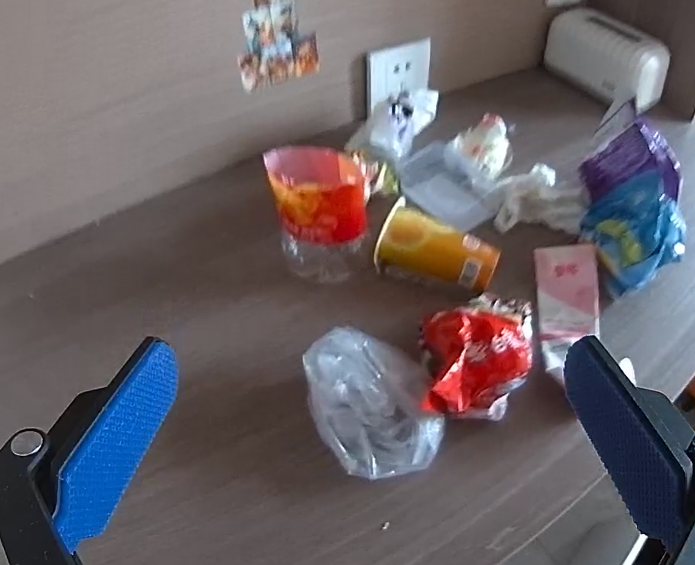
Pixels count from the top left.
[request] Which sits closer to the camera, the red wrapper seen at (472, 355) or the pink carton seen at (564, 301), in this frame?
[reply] The red wrapper.
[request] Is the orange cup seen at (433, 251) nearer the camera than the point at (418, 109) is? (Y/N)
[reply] Y.
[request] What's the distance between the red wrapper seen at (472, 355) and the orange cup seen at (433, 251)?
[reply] Approx. 99 mm.
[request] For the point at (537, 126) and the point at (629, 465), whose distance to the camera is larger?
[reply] The point at (537, 126).
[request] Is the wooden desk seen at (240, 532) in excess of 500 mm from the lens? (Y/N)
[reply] N.
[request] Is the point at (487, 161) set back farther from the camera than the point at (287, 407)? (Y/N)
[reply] Y.
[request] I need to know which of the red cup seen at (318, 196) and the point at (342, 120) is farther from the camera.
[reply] The point at (342, 120).
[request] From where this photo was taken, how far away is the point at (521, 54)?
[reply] Approx. 587 mm.
